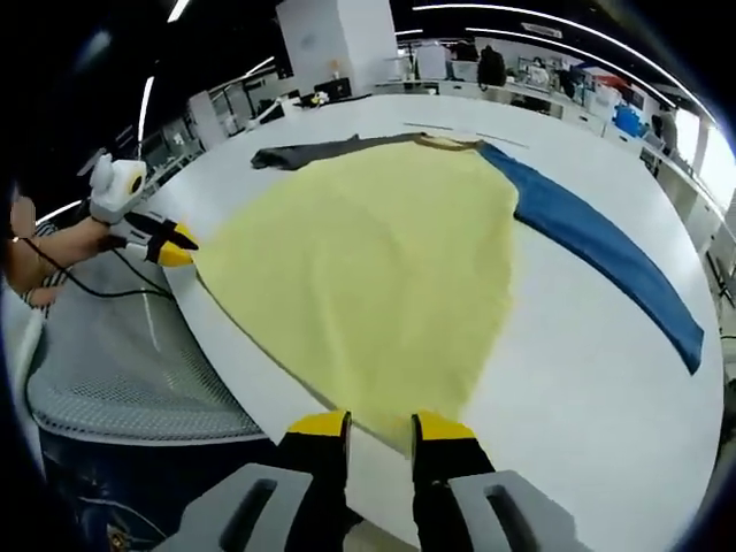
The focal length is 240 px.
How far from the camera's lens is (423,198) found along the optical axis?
23.1cm

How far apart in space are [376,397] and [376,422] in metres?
0.016

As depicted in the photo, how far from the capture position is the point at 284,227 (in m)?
0.257

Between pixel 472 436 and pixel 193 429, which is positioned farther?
pixel 193 429

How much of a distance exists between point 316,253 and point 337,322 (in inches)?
3.09

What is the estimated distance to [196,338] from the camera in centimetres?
20.1

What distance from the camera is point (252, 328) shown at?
19.1 centimetres

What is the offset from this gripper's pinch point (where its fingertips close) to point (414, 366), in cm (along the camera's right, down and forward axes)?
(1.3, -1.3, 1.9)

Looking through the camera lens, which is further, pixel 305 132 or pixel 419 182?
pixel 305 132

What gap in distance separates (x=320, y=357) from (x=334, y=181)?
0.230 metres

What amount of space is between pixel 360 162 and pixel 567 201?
0.913 feet

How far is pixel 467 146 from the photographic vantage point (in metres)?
0.306

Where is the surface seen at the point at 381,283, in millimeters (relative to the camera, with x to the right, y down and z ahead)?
(4, -12, 186)

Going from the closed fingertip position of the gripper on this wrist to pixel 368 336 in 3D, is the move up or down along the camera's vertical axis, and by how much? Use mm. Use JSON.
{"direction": "up", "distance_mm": 30}

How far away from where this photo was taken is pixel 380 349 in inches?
6.22

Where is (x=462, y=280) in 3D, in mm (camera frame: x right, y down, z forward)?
(64, -14, 172)

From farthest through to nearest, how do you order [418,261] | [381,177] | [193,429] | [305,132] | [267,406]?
[305,132]
[381,177]
[418,261]
[267,406]
[193,429]

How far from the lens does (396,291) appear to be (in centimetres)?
17.9

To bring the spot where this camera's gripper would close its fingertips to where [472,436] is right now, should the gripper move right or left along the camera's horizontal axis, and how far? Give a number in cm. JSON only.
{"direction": "right", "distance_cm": 2.5}

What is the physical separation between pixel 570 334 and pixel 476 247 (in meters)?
0.102

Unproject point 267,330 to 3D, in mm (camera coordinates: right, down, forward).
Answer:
(-89, 26, 185)

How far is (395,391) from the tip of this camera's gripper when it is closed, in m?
0.013

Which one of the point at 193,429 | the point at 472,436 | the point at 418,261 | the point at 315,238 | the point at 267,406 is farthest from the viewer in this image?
the point at 315,238

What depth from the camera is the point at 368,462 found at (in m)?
0.121

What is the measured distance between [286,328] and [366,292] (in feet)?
0.225

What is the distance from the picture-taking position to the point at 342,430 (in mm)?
88

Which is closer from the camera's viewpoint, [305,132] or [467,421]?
[467,421]
